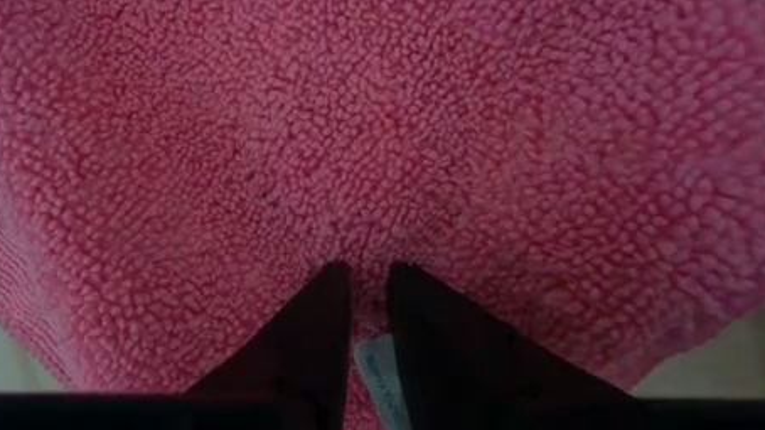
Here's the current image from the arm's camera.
> Should the camera pan right to bring the pink microfiber towel seen at (160,95) to the centre of the shot? Format: JSON
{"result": "no"}
> The pink microfiber towel seen at (160,95) should sit in the middle of the final image. Trimming is not allowed, only adding canvas: which side, left or right? Format: JSON
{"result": "left"}
